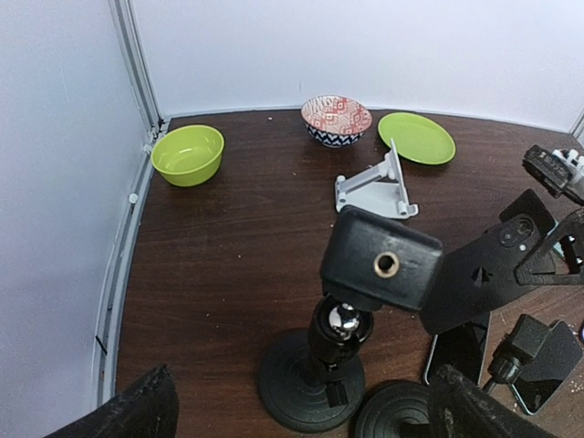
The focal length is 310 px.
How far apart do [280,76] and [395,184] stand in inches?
12.37

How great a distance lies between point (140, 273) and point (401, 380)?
344 millimetres

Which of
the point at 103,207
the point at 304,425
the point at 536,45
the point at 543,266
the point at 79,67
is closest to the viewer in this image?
the point at 543,266

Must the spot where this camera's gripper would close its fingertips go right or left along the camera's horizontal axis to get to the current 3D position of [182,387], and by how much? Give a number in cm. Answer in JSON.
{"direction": "left", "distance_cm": 12.8}

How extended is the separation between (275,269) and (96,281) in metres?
0.26

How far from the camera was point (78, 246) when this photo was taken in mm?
334

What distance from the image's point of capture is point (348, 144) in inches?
18.86

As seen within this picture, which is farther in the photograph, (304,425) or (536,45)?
(536,45)

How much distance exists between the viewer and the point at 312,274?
0.37 meters

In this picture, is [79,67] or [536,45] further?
[536,45]

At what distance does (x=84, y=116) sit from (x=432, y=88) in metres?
0.67

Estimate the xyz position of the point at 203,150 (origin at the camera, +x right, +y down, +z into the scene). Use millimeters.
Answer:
(-156, -127, 472)

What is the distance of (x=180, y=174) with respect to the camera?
40.1 cm

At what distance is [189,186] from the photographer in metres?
0.45

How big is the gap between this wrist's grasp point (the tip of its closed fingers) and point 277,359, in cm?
21.9

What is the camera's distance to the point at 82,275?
336mm

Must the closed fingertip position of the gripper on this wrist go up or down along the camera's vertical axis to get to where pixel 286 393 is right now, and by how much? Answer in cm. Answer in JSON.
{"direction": "down", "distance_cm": 11.1}

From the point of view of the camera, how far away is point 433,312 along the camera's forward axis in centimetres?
28.6

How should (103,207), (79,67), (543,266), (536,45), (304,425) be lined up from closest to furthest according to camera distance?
(543,266) < (304,425) < (79,67) < (103,207) < (536,45)

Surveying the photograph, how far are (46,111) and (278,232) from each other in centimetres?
34.1

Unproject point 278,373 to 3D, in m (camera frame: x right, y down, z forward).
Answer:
(-0.021, 0.146, 0.286)

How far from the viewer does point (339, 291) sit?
0.10 m

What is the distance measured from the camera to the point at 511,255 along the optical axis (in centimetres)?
24.2

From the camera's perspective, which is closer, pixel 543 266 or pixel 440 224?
pixel 543 266

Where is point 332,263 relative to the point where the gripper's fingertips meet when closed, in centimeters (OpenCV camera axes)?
(0.9, -4.2, 0.0)

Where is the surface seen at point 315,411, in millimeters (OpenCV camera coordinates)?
(15, 179, 265)

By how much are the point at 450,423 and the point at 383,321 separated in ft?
0.90
